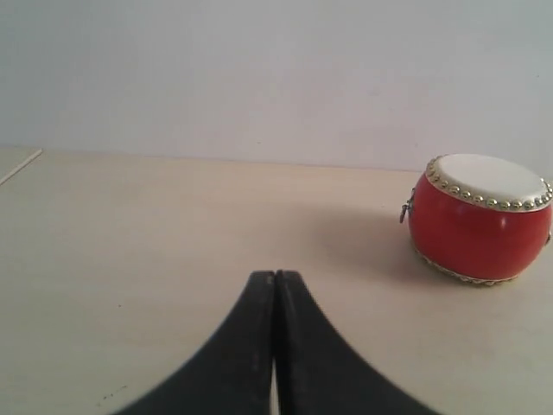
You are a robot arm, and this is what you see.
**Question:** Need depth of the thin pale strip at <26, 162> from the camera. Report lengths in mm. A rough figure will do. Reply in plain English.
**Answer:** The depth is 670 millimeters.

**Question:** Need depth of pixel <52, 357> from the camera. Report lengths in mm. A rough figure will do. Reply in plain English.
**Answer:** The depth is 349 millimeters.

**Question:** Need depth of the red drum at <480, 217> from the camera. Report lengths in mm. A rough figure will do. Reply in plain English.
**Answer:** The depth is 411 millimeters.

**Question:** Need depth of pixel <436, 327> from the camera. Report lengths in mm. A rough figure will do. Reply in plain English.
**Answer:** The depth is 398 millimeters.

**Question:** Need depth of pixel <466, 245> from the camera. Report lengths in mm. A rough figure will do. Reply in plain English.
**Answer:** The depth is 427 millimeters.

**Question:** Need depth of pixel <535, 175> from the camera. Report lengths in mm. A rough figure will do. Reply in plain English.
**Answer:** The depth is 453 millimeters.

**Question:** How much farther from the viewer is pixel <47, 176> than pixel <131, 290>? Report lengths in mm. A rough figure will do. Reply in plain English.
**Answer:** Estimated 209 millimeters.

